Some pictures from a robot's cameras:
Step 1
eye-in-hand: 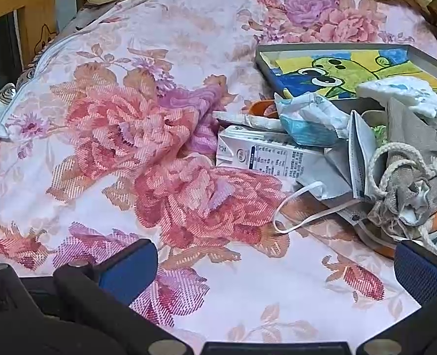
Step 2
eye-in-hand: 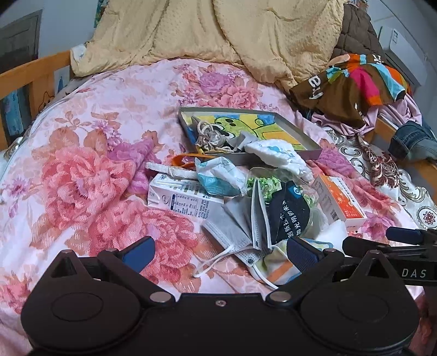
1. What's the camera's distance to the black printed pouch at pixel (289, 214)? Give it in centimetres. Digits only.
26.5
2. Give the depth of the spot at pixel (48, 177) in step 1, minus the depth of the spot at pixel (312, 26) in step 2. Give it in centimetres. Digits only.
-37.6
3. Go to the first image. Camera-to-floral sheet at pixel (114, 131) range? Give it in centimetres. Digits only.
32.9
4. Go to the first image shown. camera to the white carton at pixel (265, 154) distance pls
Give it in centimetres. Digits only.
37.4
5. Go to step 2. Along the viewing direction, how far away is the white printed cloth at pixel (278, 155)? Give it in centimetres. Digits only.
35.8
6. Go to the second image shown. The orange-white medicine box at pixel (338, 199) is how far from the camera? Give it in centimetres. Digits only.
36.2
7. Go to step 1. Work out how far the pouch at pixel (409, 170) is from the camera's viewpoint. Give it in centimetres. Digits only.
24.9
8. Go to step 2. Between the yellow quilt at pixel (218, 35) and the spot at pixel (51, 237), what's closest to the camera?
spot at pixel (51, 237)
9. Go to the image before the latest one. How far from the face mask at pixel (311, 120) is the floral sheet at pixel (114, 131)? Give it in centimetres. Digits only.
18.9
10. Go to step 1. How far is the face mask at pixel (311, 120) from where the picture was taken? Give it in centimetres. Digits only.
35.0
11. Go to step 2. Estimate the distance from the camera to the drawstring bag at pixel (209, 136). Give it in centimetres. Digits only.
38.8
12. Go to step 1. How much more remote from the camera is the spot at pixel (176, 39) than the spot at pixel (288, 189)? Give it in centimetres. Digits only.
22.5
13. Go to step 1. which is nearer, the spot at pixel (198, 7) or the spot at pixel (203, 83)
spot at pixel (203, 83)
